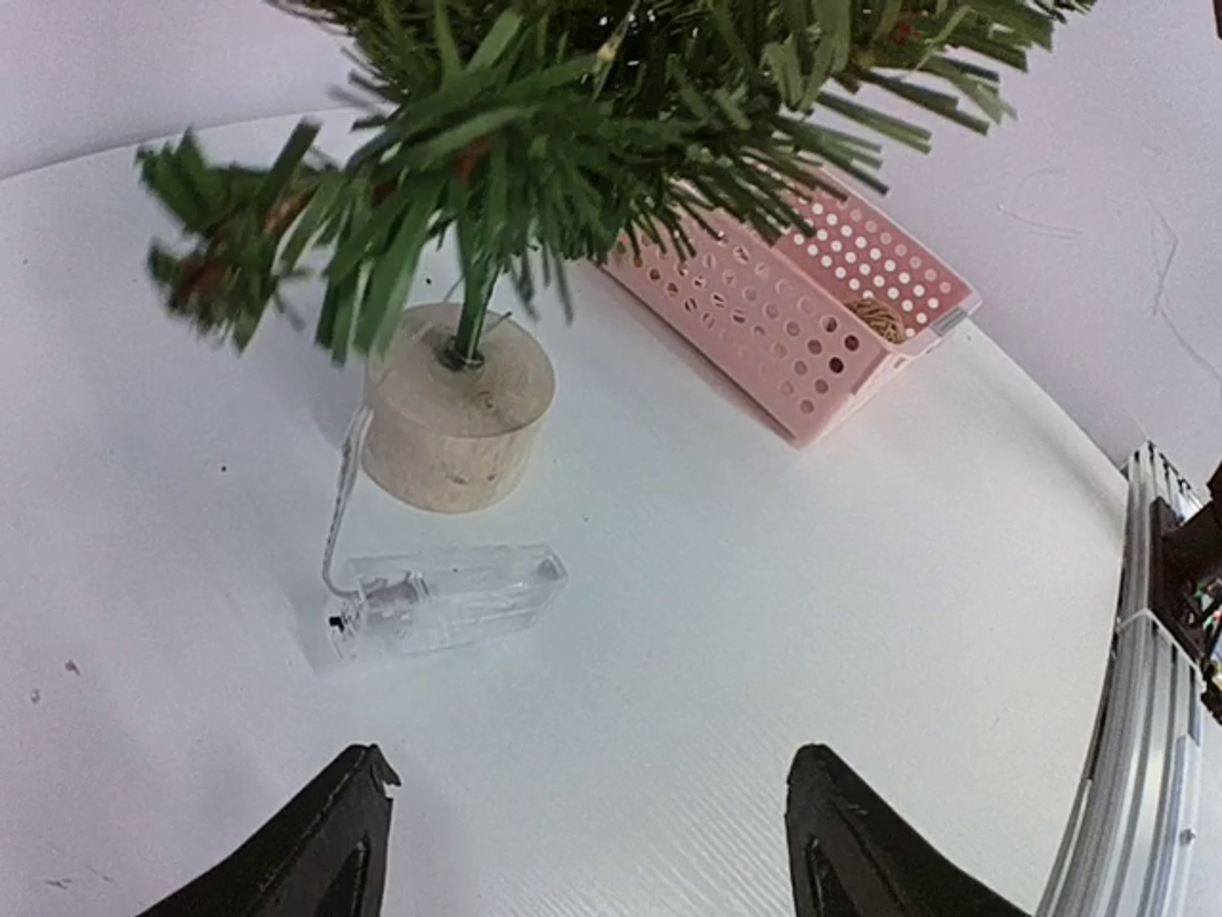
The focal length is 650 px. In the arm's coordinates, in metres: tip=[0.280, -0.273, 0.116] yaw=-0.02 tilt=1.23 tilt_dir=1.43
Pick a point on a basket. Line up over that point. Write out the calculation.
Basket: pixel (760, 306)
Where the gripper would land: (473, 862)
Gap right in the picture ≈ 0.111 m
Gap up in the picture ≈ 0.258 m
Picture right, in the arm's axes = (cos(yaw), sin(yaw)) = (cos(-0.02), sin(-0.02)) = (1.000, -0.020)
Picture up, in the arm's axes = (-sin(yaw), cos(yaw)) = (0.020, 1.000)
Move = gap right × picture right + gap up × picture up = 0.111 × (1.000, -0.020) + 0.258 × (0.020, 1.000) = (0.116, 0.256) m
New position = tip + move = (0.280, -0.273) + (0.116, 0.256) = (0.396, -0.017) m
Length of the move = √(0.116² + 0.256²) = 0.281 m
Already lined up (within 0.02 m)? 0.281 ≥ 0.02, so no
